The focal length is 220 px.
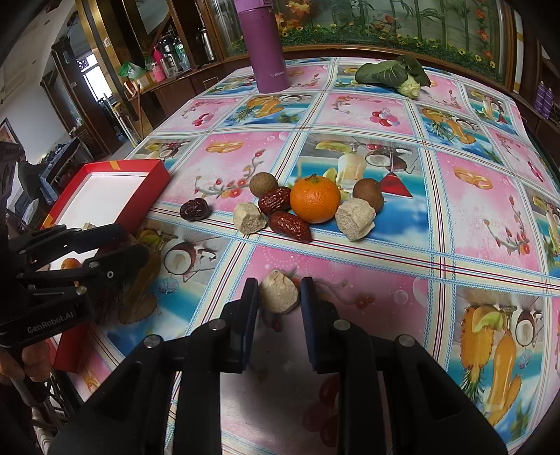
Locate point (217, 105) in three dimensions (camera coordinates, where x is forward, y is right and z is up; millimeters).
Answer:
(356, -116, 243)

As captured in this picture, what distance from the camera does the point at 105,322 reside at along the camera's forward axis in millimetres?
136

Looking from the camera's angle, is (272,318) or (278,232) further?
(278,232)

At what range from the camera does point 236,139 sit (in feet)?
0.826

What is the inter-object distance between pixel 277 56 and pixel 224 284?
375 mm

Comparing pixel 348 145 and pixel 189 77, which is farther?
pixel 189 77

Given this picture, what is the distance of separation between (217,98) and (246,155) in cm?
26.5

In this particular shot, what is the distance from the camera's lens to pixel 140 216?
199 millimetres

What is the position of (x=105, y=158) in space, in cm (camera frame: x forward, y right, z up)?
(263.5, -292.9, 122.6)

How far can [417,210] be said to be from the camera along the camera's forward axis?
0.143 metres

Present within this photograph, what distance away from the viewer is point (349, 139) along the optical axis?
0.207 m

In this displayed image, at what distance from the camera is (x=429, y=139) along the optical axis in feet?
0.623

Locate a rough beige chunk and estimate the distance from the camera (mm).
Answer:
(280,294), 116 mm

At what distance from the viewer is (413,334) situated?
0.317ft

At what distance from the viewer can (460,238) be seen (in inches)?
4.73

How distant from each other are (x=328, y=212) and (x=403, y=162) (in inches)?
4.31

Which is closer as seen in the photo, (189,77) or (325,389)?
(325,389)

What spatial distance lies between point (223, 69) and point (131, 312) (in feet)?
4.920
